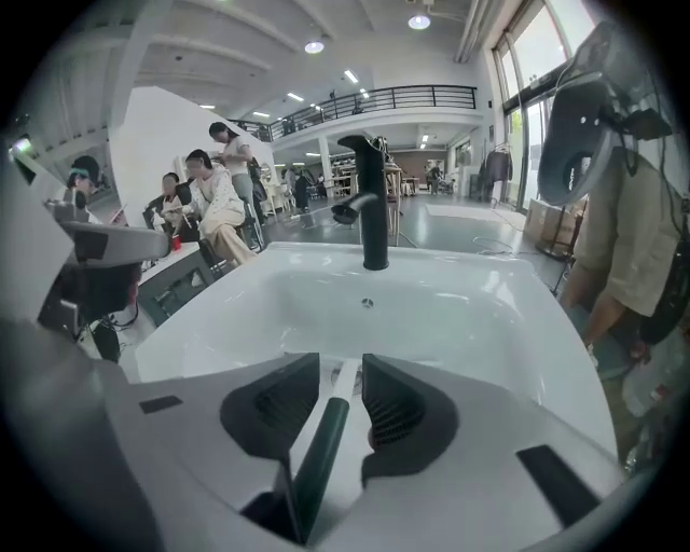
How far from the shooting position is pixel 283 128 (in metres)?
4.692

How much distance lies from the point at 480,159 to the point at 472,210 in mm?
2163

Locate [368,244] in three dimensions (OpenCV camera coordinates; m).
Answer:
(0.037, -0.054, 0.268)

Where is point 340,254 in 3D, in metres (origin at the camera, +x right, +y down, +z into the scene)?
(-0.011, -0.045, 0.331)

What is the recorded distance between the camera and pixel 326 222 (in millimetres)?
2487

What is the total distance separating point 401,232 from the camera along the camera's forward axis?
1.760 m

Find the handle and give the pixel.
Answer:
[320, 440]

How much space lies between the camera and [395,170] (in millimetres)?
1098

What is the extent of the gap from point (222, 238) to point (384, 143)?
80.57 inches

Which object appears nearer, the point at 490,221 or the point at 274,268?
the point at 274,268

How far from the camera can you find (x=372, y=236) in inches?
10.14

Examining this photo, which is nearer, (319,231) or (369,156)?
(369,156)

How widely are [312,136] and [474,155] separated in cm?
502.6

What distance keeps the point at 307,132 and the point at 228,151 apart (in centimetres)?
483.8

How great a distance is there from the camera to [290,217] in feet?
11.025

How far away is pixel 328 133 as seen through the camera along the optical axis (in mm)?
4343

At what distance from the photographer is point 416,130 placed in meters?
3.939

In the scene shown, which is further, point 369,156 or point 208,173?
point 208,173
